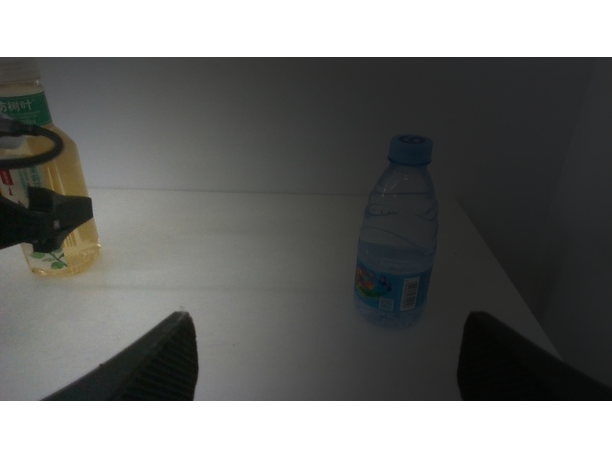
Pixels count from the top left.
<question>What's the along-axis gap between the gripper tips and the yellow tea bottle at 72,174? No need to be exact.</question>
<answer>Approximately 303 millimeters.</answer>
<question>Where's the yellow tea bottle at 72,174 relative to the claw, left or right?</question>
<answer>Left.</answer>
